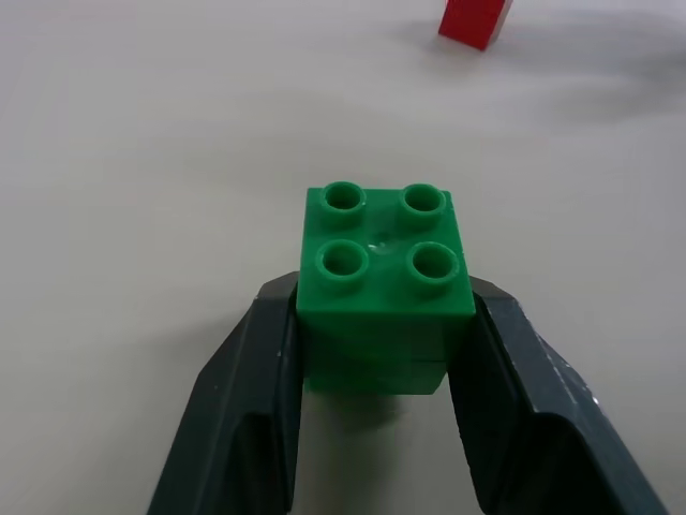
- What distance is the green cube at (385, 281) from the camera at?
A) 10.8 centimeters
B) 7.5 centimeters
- B
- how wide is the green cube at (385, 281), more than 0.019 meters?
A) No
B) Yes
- B
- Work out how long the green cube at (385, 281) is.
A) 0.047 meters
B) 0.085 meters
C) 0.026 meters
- A
